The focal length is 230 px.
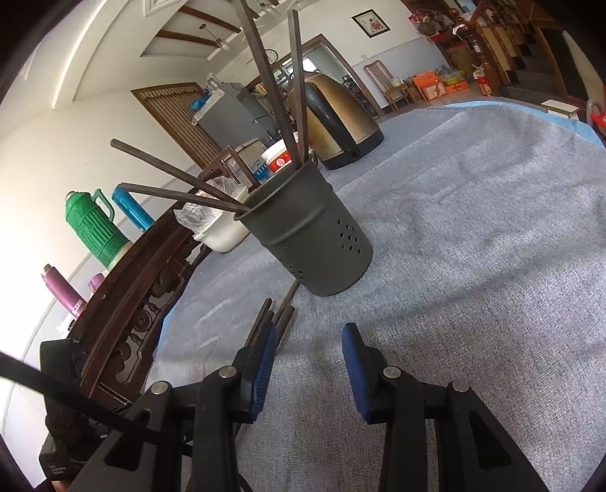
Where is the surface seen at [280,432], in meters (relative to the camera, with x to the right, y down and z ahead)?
(-0.018, 0.112, 0.128)

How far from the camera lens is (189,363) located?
0.899ft

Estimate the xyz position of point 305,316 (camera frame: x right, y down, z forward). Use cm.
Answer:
(-0.2, 4.4, 20.0)

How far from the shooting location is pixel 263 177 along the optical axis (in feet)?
6.716

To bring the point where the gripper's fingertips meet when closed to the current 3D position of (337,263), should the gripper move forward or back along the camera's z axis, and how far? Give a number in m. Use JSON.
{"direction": "forward", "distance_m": 0.048}

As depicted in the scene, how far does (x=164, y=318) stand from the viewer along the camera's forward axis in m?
0.520

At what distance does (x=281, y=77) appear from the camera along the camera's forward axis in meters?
3.354

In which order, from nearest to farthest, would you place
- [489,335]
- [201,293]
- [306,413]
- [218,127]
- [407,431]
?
[407,431]
[489,335]
[306,413]
[201,293]
[218,127]

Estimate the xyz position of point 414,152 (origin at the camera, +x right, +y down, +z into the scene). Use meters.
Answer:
(0.157, -0.168, 0.286)

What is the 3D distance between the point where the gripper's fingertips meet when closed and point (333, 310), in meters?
0.058

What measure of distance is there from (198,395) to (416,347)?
0.112 metres

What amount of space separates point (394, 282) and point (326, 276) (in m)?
0.052

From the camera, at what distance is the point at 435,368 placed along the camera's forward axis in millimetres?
101

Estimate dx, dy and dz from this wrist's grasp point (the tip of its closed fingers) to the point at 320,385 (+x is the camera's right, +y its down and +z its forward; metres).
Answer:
(0.008, 0.042, 0.010)

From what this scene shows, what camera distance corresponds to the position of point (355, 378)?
0.082m

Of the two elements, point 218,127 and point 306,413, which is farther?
point 218,127

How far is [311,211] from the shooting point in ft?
0.508

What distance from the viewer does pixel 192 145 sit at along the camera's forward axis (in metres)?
2.283

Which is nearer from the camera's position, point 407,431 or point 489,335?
point 407,431

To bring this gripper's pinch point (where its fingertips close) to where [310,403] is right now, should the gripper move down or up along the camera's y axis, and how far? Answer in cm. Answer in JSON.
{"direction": "down", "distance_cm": 5.3}

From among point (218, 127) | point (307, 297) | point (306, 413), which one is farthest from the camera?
point (218, 127)

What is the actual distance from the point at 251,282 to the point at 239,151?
6.419ft

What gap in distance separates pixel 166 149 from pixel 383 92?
11.957ft

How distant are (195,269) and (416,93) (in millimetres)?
4279

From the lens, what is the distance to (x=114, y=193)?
56.8 cm

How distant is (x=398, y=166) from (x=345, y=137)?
0.449 ft

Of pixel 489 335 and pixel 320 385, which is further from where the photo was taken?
pixel 320 385
